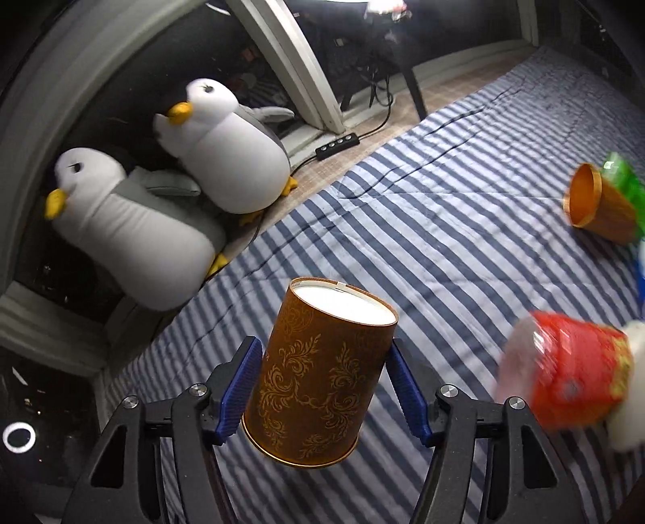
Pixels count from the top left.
Are the camera and the spot at pixel (x=176, y=199) less than 0.5 meters apart? Return a boolean.
Answer: True
Checking: how far is the spot at pixel (x=197, y=335) from my camera right now? Give it in m.
Answer: About 0.287 meters from the camera.
Find the distance between the spot at pixel (x=336, y=179) and the spot at pixel (x=176, y=199). Give it in m.
Answer: They're about 0.216 meters apart.
Quick one: depth of the spot at pixel (x=203, y=404)? Give it in m.
Answer: 0.068 meters from the camera.
Camera distance of the spot at pixel (x=319, y=488)? Give it in m.
Answer: About 0.169 meters from the camera.
Camera-to-spot at pixel (x=336, y=179) range? Give it in m.
Answer: The depth is 0.320 meters.
